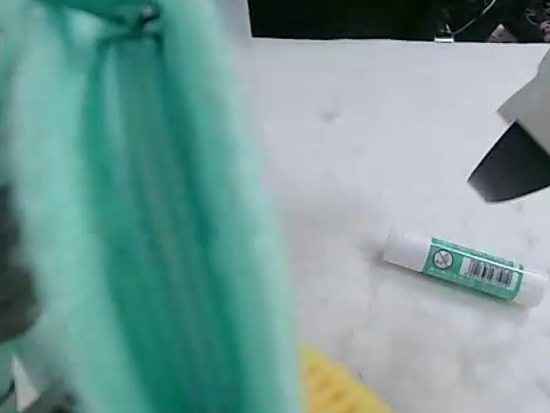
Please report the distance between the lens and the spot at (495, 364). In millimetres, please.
Approx. 302 mm
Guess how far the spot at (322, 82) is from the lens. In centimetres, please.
Approx. 47.2 cm
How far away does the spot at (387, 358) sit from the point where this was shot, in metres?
Approx. 0.295 m
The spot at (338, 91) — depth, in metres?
Approx. 0.465 m
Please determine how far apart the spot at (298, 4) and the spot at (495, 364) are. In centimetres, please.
Approx. 46.4 cm
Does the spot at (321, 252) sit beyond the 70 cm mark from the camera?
No
